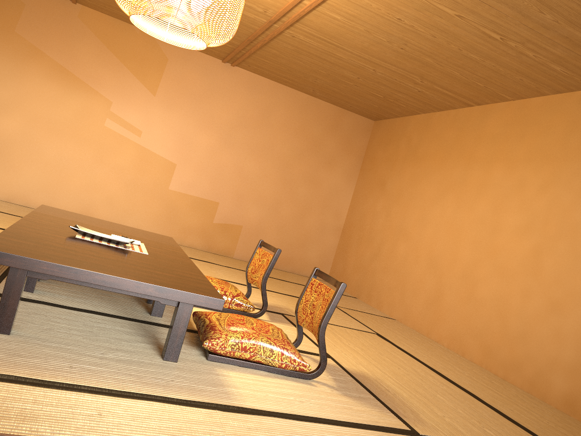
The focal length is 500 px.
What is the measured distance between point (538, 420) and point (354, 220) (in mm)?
4317

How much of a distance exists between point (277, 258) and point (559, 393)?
230cm

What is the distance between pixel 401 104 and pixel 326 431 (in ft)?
16.1

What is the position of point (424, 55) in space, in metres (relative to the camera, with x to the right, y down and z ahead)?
(1.19, -1.53, 4.46)

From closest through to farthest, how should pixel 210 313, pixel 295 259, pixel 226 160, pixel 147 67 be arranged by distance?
pixel 210 313, pixel 147 67, pixel 226 160, pixel 295 259

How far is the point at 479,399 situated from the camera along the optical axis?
3.30 m

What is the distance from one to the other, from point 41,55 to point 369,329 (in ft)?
16.0

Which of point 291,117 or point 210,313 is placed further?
point 291,117

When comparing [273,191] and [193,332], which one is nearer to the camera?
[193,332]

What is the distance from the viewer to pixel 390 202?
21.4 ft

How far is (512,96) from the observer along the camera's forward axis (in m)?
4.83

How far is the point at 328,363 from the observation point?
311cm

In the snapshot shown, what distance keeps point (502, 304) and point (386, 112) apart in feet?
10.8

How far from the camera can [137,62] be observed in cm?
628

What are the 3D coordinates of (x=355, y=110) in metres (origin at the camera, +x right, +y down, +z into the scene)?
(0.93, -1.68, 7.19)

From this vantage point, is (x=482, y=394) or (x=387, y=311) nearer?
(x=482, y=394)

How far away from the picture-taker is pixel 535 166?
446 cm

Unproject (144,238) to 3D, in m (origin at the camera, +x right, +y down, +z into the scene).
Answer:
(-1.04, 0.07, 3.58)

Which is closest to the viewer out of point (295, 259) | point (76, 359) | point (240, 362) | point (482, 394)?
point (76, 359)

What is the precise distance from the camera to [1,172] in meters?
5.93

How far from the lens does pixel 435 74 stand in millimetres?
4852

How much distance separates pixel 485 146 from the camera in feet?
16.8

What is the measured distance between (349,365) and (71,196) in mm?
4494
